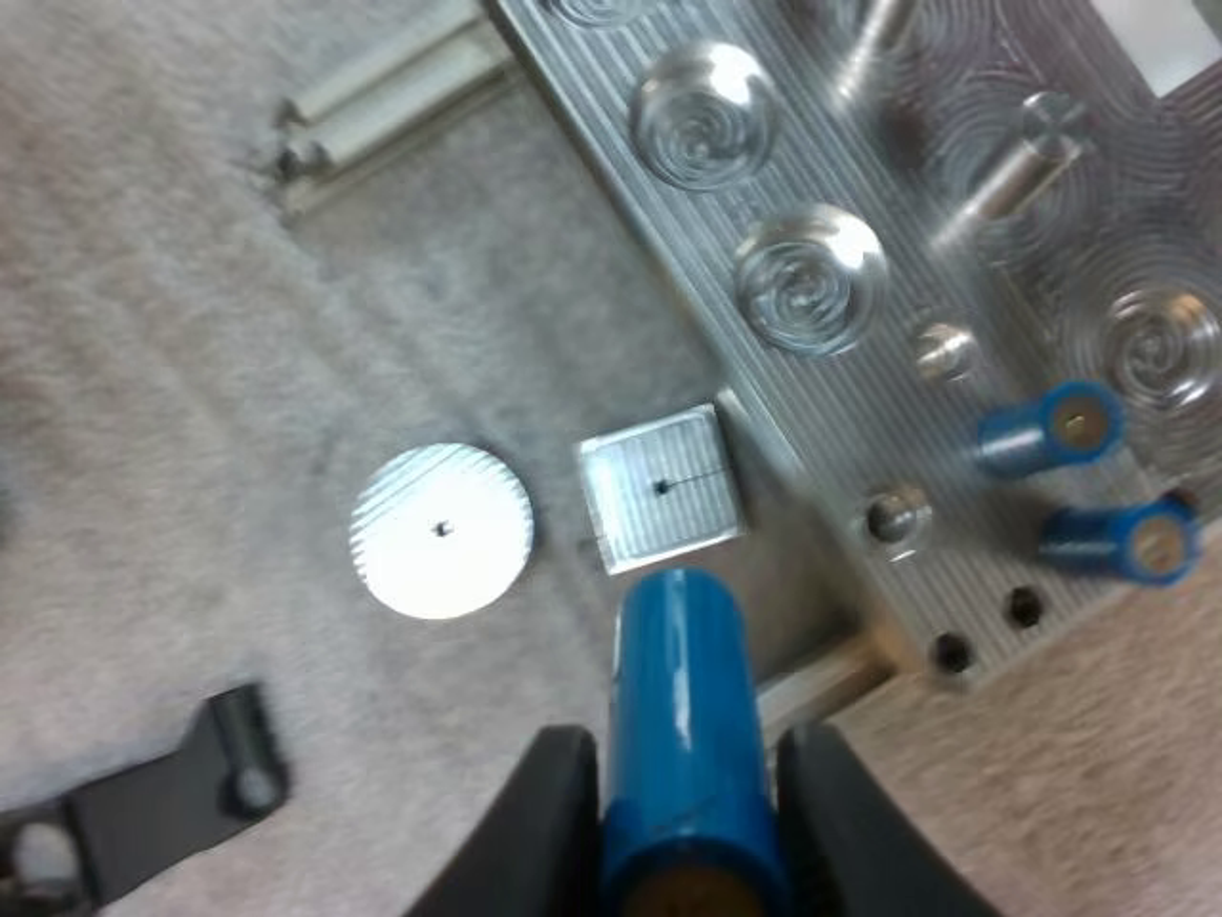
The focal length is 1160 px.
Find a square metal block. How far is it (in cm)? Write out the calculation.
Location: (655, 478)
Edges: (590, 509), (728, 470)
Apparent span = sqrt((728 - 590)^2 + (509 - 470)^2) = 143 px
Real span ≈ 4.1 cm
Distance = focal length * real span / apparent span = 1160 * 4.1 / 143 = 33.3 cm
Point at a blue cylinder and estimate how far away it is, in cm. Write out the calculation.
Location: (1072, 425)
Edges: (1043, 395), (1057, 465)
Apparent span = sqrt((1057 - 1043)^2 + (465 - 395)^2) = 71 px
Real span ≈ 1.6 cm
Distance = focal length * real span / apparent span = 1160 * 1.6 / 71 = 26.1 cm
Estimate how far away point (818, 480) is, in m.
0.303
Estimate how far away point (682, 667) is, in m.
0.126
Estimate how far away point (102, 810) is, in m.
0.339
